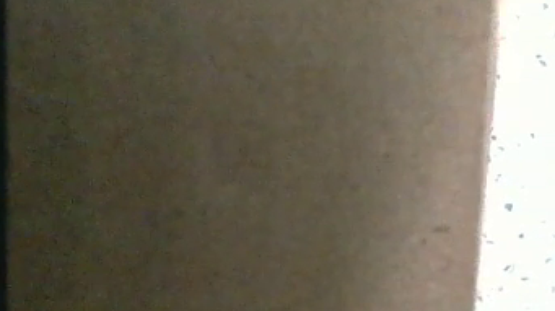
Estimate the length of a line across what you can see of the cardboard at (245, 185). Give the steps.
Real size ≈ 4.3 cm
Endpoints: (10, 185), (480, 185)
Apparent size = 480 - 10 = 470 px
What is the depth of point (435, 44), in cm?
5.6
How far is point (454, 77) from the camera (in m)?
0.057
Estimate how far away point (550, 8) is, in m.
0.202
